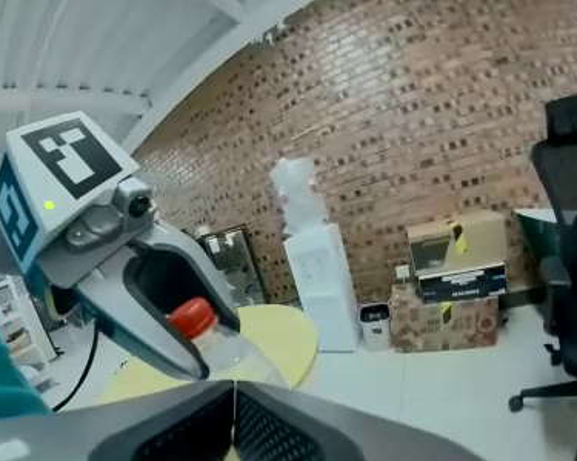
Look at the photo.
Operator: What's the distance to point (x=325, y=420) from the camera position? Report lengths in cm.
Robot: Approximately 6.8 centimeters.
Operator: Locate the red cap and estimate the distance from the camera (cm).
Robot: (x=193, y=317), 13.0 centimeters
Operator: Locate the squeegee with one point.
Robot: No squeegee visible.
